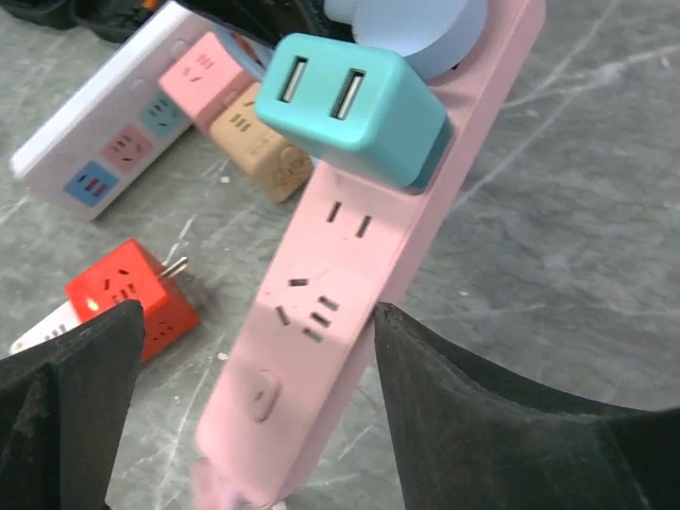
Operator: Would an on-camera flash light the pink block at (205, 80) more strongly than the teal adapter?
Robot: no
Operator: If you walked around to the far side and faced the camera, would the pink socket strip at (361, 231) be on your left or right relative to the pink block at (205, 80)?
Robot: left
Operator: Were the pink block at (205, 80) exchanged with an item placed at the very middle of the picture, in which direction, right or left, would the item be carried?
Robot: left
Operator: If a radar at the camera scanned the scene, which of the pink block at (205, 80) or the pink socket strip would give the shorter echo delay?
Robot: the pink socket strip
